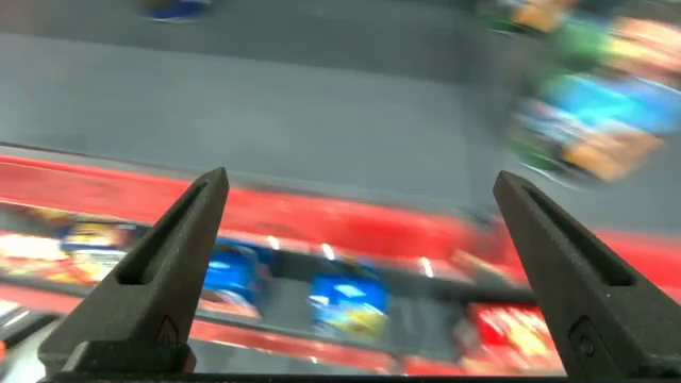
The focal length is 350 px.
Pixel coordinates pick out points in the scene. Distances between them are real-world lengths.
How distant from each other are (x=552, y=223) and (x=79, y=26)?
1.508 feet

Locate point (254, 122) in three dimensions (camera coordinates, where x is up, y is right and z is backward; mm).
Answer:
(55, -68, -291)

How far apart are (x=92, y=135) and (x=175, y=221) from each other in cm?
24.4

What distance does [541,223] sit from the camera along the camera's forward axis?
0.095 metres

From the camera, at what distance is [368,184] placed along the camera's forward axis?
0.255m

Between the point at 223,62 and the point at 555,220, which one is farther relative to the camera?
the point at 223,62

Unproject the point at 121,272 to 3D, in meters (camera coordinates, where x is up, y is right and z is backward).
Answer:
(-0.019, -0.048, -0.078)

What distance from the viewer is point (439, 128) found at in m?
0.291

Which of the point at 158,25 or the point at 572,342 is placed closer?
the point at 572,342

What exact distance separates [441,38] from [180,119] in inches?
10.66

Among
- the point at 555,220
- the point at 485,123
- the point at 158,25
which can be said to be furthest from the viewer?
the point at 158,25

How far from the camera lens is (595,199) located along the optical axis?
252 millimetres

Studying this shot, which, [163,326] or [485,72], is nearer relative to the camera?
[163,326]

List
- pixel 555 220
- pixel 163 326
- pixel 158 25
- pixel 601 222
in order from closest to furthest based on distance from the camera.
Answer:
pixel 163 326
pixel 555 220
pixel 601 222
pixel 158 25

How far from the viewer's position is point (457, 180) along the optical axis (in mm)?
259

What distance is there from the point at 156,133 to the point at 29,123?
0.105m

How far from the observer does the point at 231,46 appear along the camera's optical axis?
0.351m

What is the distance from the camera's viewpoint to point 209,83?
318mm

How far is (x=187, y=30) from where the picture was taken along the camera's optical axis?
0.364 metres

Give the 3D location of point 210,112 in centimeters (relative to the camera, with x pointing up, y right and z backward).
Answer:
(6.5, -10.8, -29.7)

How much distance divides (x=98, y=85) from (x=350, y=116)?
226 millimetres

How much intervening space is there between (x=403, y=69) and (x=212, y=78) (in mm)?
180

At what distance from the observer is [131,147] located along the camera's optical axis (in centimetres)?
27.2
